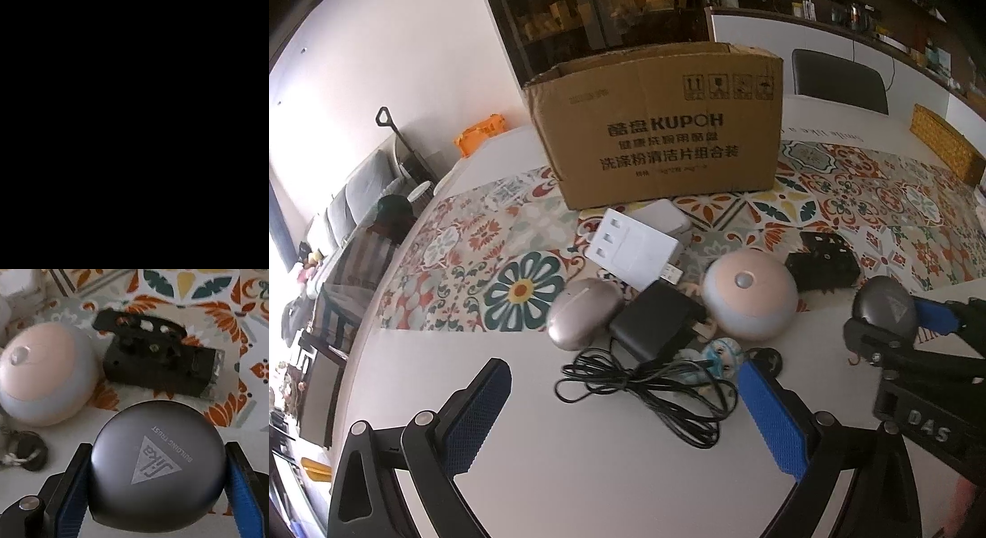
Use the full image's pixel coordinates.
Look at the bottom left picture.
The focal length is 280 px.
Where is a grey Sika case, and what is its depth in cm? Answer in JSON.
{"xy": [157, 470], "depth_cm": 9.5}
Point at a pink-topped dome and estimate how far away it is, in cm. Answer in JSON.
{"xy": [44, 379], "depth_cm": 14.8}
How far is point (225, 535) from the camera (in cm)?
12.9
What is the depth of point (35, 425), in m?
0.155
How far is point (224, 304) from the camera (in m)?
0.208
